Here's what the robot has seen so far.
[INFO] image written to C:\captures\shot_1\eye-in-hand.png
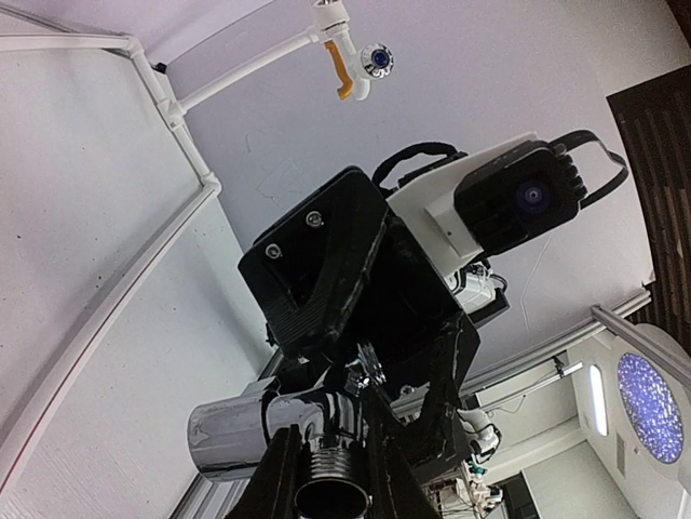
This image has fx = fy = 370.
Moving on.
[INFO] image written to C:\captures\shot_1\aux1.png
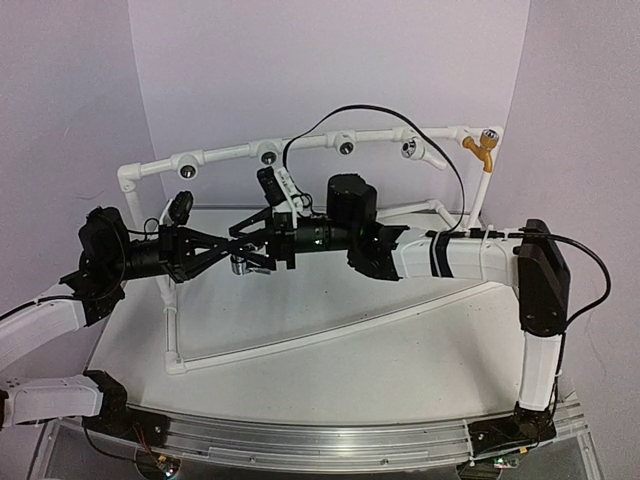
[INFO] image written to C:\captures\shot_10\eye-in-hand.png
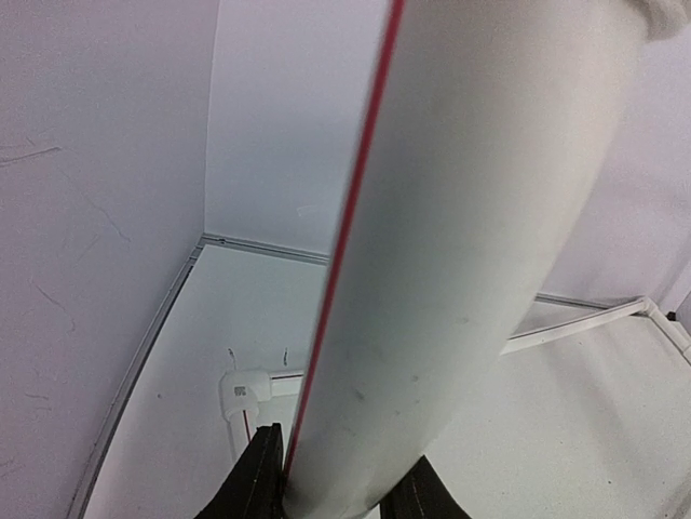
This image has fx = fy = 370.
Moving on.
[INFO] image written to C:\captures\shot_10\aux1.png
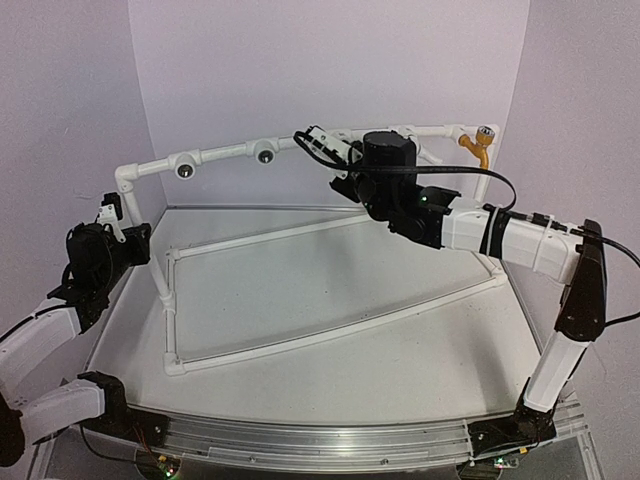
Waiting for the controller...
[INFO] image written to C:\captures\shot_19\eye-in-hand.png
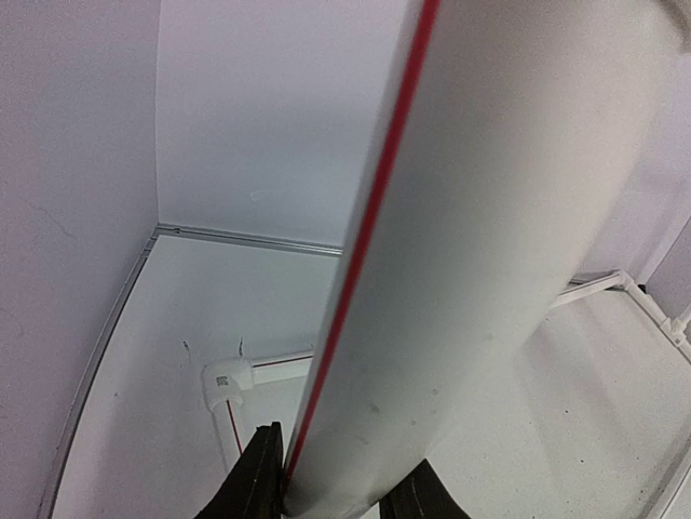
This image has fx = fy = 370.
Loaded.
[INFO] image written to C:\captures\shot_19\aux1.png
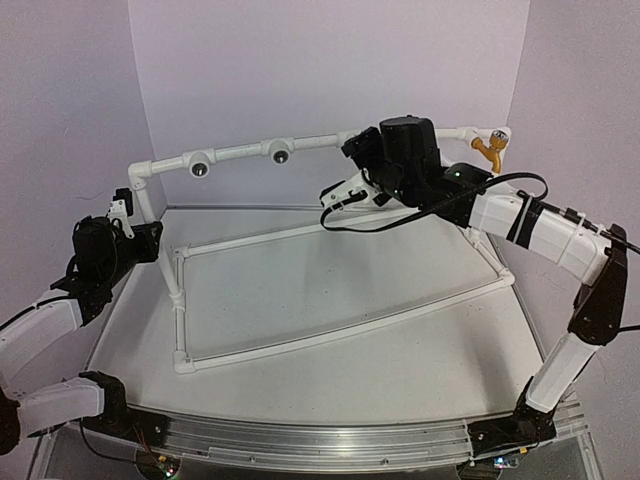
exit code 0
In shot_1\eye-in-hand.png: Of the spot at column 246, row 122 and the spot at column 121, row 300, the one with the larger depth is the spot at column 246, row 122.
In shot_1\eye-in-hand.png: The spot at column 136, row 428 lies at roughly 0.345 meters from the camera.
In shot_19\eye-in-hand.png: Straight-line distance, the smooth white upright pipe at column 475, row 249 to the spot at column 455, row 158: 0.011 meters.
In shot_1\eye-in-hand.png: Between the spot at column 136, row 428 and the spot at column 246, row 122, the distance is 0.678 meters.
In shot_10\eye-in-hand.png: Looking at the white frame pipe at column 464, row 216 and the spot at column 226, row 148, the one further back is the spot at column 226, row 148.
